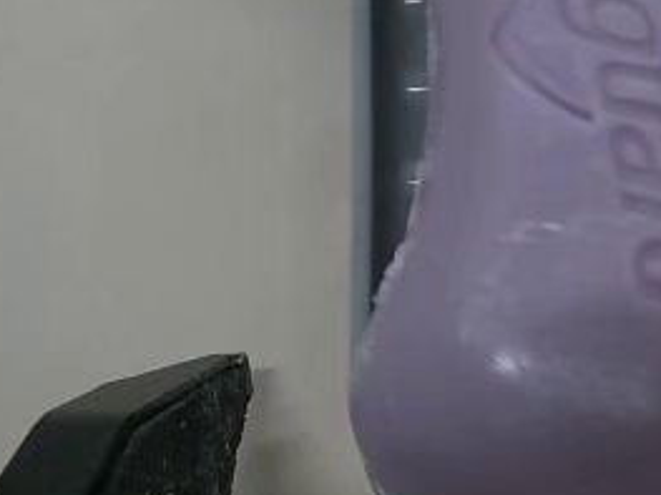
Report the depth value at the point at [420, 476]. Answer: 3.0 inches.
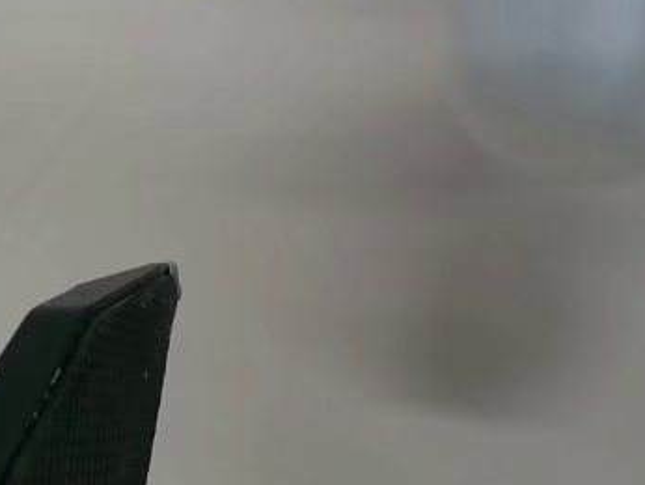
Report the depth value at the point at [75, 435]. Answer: 2.7 inches.
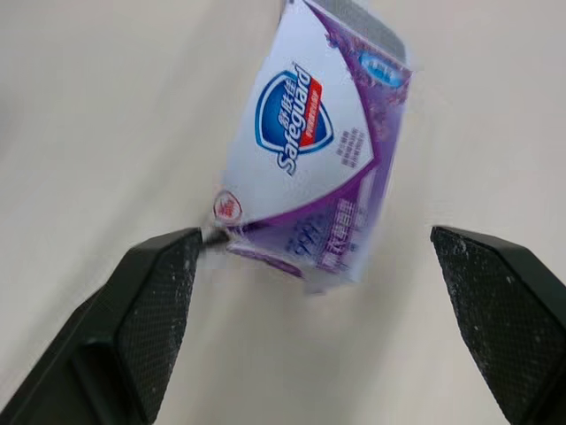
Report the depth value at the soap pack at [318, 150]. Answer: 4.6 inches.
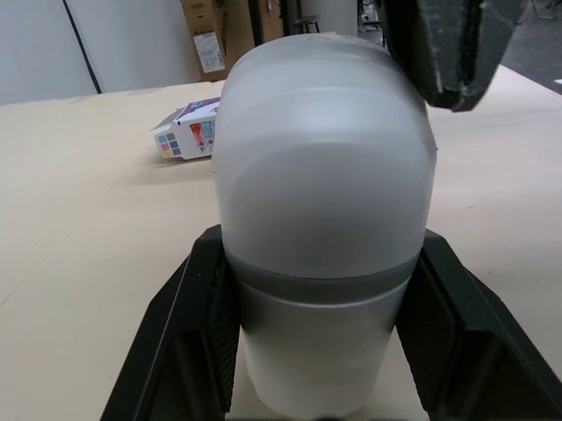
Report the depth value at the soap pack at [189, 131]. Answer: 11.5 inches.
